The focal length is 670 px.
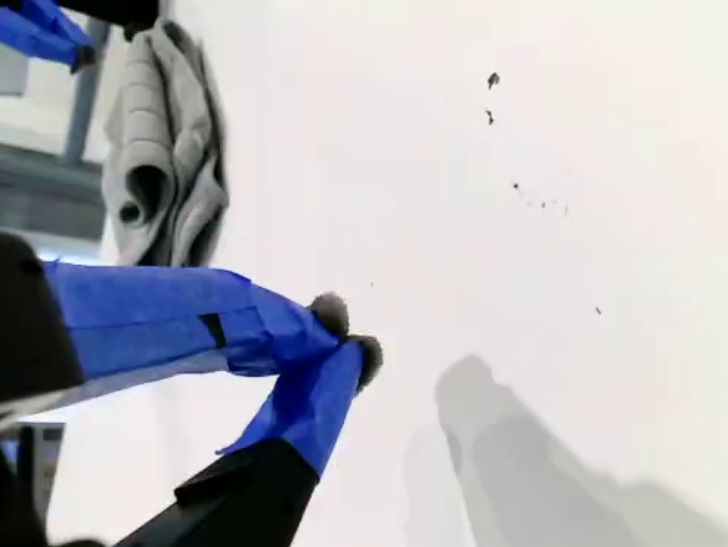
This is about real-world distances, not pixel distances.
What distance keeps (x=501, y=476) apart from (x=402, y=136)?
93 millimetres

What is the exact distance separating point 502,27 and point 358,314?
0.275 ft

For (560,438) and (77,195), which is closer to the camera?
(560,438)

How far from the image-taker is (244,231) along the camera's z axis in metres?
0.281

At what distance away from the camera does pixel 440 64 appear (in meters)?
0.168

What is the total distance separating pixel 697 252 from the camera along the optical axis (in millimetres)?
100

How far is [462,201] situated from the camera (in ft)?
0.502

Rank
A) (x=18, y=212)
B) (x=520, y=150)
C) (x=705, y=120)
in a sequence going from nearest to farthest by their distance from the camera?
(x=705, y=120)
(x=520, y=150)
(x=18, y=212)

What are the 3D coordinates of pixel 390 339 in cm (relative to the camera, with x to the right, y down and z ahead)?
(0.7, 1.7, 17.2)

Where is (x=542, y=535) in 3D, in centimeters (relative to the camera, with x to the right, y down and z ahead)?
(3.2, 4.7, 11.9)

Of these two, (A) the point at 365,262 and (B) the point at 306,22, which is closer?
(A) the point at 365,262

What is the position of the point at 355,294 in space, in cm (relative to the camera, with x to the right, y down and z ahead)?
(-0.3, 0.6, 19.1)

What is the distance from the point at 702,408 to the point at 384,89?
0.421 ft

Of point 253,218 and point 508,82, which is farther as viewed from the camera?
point 253,218

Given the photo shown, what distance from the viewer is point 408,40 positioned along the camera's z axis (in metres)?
0.184

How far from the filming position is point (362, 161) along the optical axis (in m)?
0.198

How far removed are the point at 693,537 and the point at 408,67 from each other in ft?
0.438

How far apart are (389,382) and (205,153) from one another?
216 mm

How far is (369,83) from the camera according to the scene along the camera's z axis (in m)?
0.201

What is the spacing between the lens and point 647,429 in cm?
10.3

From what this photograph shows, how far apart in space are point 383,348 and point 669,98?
0.094m

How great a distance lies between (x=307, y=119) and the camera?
23.8cm

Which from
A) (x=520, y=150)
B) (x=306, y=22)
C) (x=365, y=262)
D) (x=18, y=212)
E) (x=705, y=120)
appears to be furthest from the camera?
(x=18, y=212)
